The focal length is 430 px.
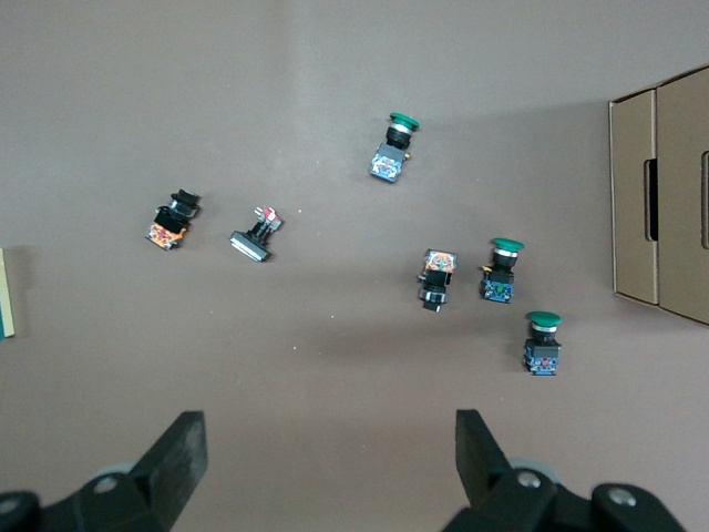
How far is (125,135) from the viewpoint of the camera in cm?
54.6

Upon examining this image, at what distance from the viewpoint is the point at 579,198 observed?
54.1 cm

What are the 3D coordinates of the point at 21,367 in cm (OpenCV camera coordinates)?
(-47.1, 14.0, 59.6)

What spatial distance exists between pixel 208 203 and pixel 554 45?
0.47 metres

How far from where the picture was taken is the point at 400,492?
0.61 meters

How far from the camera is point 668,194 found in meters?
0.44

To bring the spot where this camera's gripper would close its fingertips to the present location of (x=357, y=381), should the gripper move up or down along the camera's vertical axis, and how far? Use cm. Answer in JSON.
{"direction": "down", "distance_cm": 9.6}

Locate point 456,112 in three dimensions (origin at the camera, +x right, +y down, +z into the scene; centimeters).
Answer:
(12.3, -19.3, 53.0)

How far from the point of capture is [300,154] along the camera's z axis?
543mm

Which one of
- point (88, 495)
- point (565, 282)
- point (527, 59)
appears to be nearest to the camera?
point (88, 495)

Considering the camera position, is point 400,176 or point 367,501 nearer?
point 400,176

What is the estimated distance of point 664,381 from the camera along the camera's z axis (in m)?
0.57

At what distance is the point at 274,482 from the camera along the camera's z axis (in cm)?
61.1

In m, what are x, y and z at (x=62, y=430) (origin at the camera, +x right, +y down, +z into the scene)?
(-0.422, 0.233, 0.608)

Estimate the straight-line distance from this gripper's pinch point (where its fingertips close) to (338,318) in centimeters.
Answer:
40.9

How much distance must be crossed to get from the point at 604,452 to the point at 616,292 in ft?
0.75

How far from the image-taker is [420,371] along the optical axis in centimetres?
58.0

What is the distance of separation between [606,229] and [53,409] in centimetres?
79.4

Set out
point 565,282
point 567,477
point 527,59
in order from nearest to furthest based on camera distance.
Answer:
1. point 527,59
2. point 565,282
3. point 567,477

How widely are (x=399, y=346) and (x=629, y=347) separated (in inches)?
12.09

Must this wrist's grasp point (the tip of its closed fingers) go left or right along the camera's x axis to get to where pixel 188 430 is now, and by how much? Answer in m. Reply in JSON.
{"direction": "left", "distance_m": 0.043}

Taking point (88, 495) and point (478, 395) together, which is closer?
point (88, 495)

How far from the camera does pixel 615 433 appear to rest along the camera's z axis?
0.58 m

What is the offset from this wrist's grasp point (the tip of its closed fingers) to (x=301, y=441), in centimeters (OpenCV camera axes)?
(-6.7, 18.4, 43.6)

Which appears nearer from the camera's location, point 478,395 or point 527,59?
point 527,59

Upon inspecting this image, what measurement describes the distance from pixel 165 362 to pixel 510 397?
18.69 inches

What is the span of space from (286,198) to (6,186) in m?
0.37
